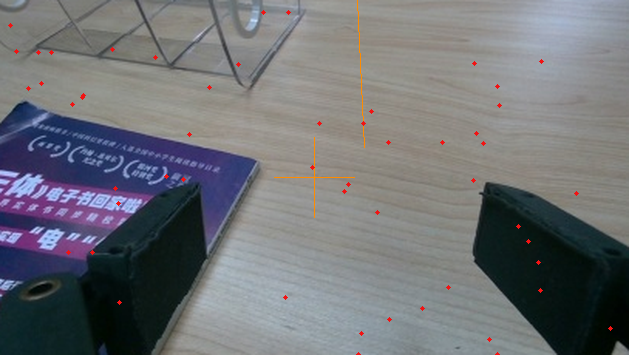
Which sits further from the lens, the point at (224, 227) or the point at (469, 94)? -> the point at (469, 94)
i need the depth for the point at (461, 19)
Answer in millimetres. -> 292 millimeters
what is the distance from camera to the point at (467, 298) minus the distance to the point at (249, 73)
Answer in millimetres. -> -115 millimeters
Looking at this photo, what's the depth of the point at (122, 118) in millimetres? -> 242 millimeters
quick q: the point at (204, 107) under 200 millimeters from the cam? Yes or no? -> no
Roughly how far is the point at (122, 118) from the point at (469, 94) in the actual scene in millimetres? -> 247 millimeters
